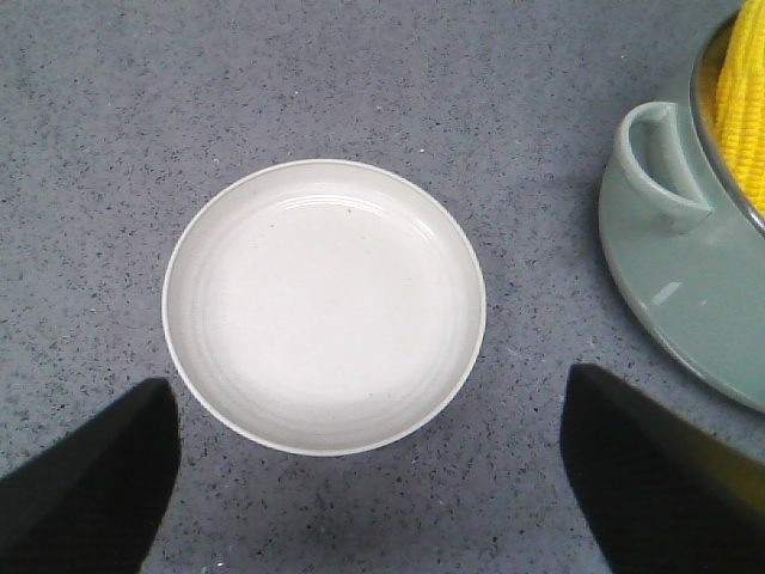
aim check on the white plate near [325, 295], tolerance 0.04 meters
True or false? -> false
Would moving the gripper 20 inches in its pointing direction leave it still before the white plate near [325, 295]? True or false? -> false
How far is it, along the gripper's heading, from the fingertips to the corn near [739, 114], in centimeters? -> 21.9 centimeters
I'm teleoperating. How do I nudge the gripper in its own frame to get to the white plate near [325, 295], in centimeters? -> 2.4 centimeters left, then 8.6 centimeters down, then 24.0 centimeters forward
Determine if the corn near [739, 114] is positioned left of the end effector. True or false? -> false
